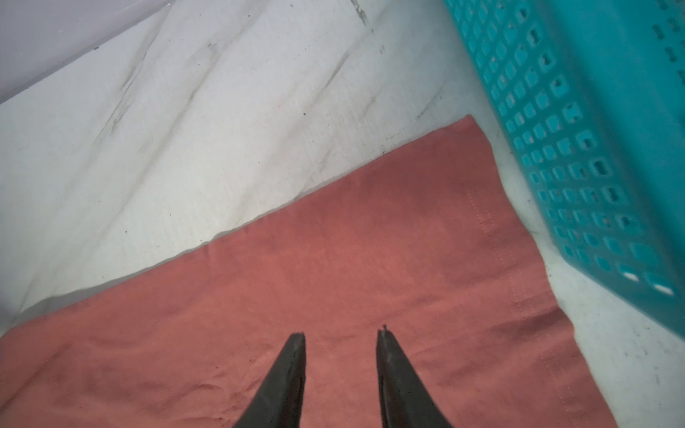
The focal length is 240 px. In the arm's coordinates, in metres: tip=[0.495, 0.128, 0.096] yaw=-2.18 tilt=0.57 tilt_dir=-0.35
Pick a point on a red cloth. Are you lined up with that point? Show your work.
Red cloth: at (407, 248)
Where the gripper would land: (357, 297)
Error right in the image: about 0.035 m
Error up in the image: about 0.033 m
Image right, in the arm's axes = (cos(yaw), sin(yaw)) = (cos(-2.18), sin(-2.18)) = (-0.572, -0.820)
Image up, in the arm's axes = (-sin(yaw), cos(yaw)) = (0.820, -0.572)
Move = error right * image right + error up * image up = 0.035 * (-0.572, -0.820) + 0.033 * (0.820, -0.572) = (0.007, -0.048) m
Goal = tip + move = (0.495, 0.128) + (0.007, -0.048) = (0.502, 0.080) m
Distance to move = sqrt(0.007^2 + (-0.048)^2) = 0.049 m
Lined up (within 0.02 m)? 0.049 >= 0.02, so no
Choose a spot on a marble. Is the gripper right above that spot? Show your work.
Marble: at (236, 101)
Where the gripper would land: (357, 297)
Error right in the image: about -0.095 m
Error up in the image: about 0.140 m
Image right, in the arm's axes = (cos(yaw), sin(yaw)) = (cos(-2.18), sin(-2.18)) = (-0.572, -0.820)
Image up, in the arm's axes = (-sin(yaw), cos(yaw)) = (0.820, -0.572)
Move = error right * image right + error up * image up = -0.095 * (-0.572, -0.820) + 0.140 * (0.820, -0.572) = (0.169, -0.002) m
Goal = tip + move = (0.495, 0.128) + (0.169, -0.002) = (0.664, 0.126) m
Distance to move = sqrt(0.169^2 + (-0.002)^2) = 0.169 m
Lined up (within 0.02 m)? 0.169 >= 0.02, so no
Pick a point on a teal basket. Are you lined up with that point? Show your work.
Teal basket: at (581, 64)
Where the gripper would land: (357, 297)
Error right in the image: about 0.089 m
Error up in the image: about 0.100 m
Image right, in the arm's axes = (cos(yaw), sin(yaw)) = (cos(-2.18), sin(-2.18)) = (-0.572, -0.820)
Image up, in the arm's axes = (-sin(yaw), cos(yaw)) = (0.820, -0.572)
Move = error right * image right + error up * image up = 0.089 * (-0.572, -0.820) + 0.100 * (0.820, -0.572) = (0.031, -0.130) m
Goal = tip + move = (0.495, 0.128) + (0.031, -0.130) = (0.526, -0.002) m
Distance to move = sqrt(0.031^2 + (-0.130)^2) = 0.134 m
Lined up (within 0.02 m)? 0.134 >= 0.02, so no
